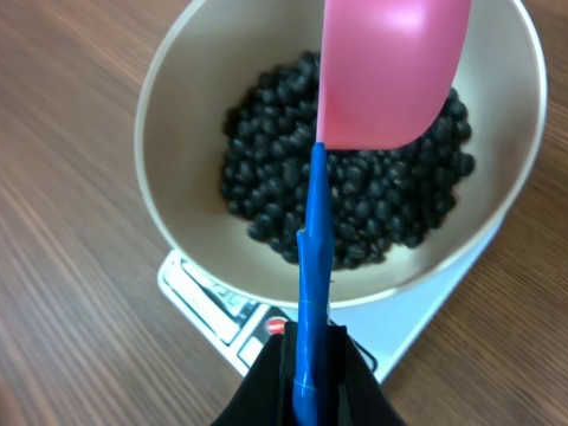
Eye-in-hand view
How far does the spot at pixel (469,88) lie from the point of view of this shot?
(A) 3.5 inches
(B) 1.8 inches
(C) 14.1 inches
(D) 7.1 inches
D
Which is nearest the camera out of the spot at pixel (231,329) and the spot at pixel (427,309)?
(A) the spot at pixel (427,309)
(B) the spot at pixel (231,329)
A
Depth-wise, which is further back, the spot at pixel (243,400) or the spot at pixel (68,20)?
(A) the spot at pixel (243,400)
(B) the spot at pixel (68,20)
B
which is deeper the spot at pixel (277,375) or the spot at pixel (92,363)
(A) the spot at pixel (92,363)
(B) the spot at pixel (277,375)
A
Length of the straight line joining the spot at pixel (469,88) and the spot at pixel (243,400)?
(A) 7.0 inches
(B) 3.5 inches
A
